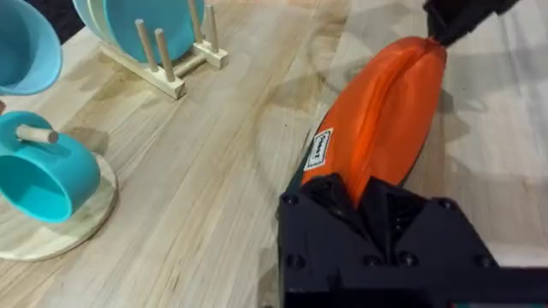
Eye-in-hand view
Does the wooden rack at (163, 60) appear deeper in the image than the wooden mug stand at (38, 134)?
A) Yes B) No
A
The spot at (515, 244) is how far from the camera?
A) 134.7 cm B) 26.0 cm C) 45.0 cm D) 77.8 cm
B
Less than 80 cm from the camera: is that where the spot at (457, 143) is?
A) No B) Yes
B
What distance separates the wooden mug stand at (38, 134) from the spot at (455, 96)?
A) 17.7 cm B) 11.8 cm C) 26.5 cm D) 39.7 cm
D
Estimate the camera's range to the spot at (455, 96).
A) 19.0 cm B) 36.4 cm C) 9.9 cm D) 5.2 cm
B
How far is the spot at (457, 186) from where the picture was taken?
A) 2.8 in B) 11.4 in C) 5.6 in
B
